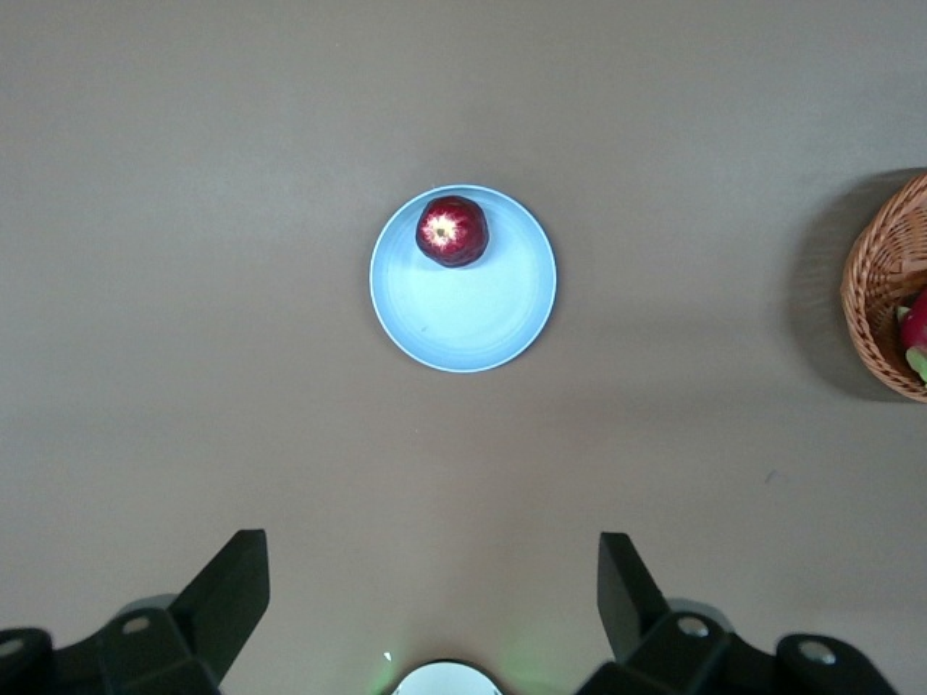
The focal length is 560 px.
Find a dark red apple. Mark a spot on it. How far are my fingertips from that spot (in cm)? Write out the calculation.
Where the fingertips would meet: pixel (432, 565), depth ≈ 16.4 cm
Dark red apple: pixel (452, 232), depth ≈ 53.0 cm
Ahead = object depth − fingertip depth = 53.0 − 16.4 = 36.6 cm
Right of the fingertips ≈ -0.4 cm
Down from the fingertips ≈ -17.7 cm
Distance = √(ahead² + right² + down²) = √(36.6² + (-0.4)² + (-17.7)²) = 40.7 cm
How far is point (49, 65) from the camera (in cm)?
60.0
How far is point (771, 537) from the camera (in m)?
0.663
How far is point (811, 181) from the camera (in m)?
0.584
